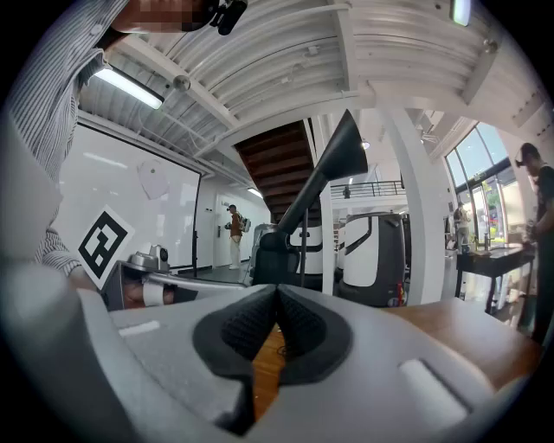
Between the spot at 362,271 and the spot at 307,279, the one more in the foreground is the spot at 362,271.
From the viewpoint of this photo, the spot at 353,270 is 130cm away.
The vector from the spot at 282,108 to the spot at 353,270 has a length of 215cm.
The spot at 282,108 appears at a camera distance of 137cm.
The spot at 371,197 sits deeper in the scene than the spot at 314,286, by 313cm.
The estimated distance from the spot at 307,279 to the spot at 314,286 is 14cm.
